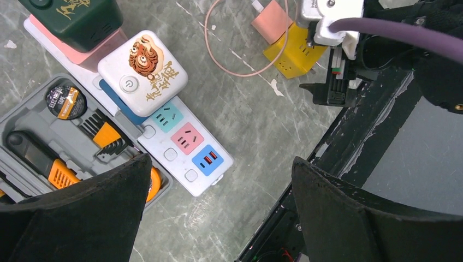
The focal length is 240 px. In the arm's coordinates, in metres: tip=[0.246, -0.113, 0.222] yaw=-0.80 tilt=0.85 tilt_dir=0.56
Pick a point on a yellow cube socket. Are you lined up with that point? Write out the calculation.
Yellow cube socket: at (298, 59)
Where the gripper would land, going straight down: (196, 137)
Error right in the image ~ 0.136 m
Error up in the image ~ 0.108 m
Image right, in the arm's axes = (cos(yaw), sin(yaw)) = (cos(-0.80), sin(-0.80)) = (0.697, -0.717)
Image up, in the arm's axes = (-sin(yaw), cos(yaw)) = (0.717, 0.697)
Move = error right * image right + error up * image up = 0.136 * (0.697, -0.717) + 0.108 * (0.717, 0.697) = (0.172, -0.022) m
Target = tip + move = (0.246, -0.113) + (0.172, -0.022) = (0.418, -0.135) m
Length of the move = sqrt(0.172**2 + (-0.022)**2) = 0.173 m
Lined up (within 0.02 m)? 0.173 >= 0.02, so no
